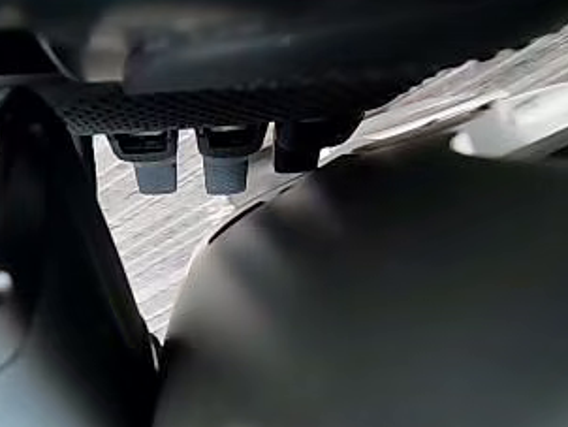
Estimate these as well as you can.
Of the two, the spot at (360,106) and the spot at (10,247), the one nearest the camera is the spot at (10,247).
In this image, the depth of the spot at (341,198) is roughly 4 inches.
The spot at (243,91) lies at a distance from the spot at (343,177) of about 1 inch.
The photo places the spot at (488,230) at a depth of 3 inches.
